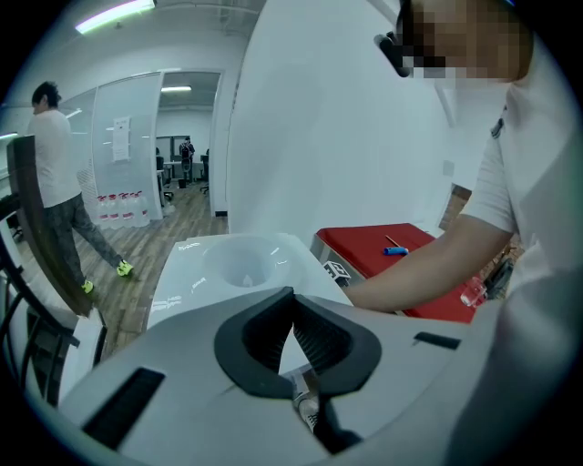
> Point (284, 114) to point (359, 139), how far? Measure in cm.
35.4
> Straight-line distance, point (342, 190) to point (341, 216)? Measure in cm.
13.5
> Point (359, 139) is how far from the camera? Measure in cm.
51.0
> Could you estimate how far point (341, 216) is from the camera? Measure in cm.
67.9
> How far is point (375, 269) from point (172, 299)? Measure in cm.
55.2
